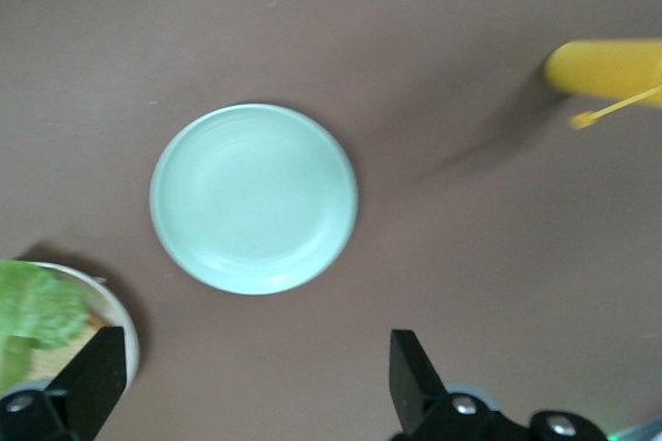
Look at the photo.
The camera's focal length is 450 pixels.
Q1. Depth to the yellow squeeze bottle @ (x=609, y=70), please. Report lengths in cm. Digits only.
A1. 35.9

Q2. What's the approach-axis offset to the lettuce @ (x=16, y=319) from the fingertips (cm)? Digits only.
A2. 28.4

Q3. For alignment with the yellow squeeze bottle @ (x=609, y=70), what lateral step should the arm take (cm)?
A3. right: 26.8

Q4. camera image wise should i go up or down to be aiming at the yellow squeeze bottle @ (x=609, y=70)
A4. up

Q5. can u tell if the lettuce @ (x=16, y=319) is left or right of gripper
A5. left

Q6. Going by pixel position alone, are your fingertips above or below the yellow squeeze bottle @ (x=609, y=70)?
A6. below

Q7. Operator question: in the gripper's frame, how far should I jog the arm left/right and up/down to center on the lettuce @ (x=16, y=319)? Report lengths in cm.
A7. left: 27.0 and down: 12.2

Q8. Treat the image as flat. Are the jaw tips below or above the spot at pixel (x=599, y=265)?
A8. below

